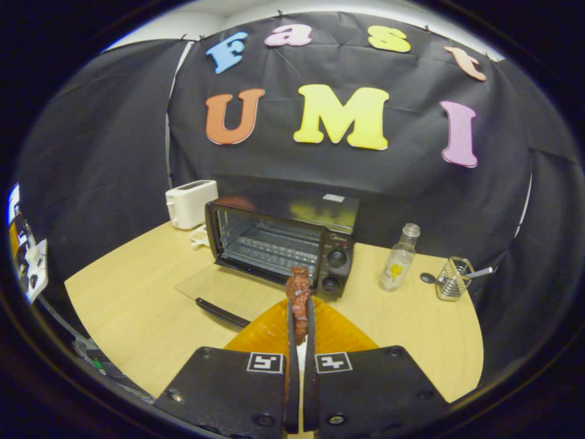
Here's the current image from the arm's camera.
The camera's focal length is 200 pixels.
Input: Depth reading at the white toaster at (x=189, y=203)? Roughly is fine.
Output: around 663mm
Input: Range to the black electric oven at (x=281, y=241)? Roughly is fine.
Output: around 571mm
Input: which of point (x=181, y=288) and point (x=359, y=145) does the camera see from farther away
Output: point (x=359, y=145)
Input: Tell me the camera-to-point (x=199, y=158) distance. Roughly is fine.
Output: around 823mm
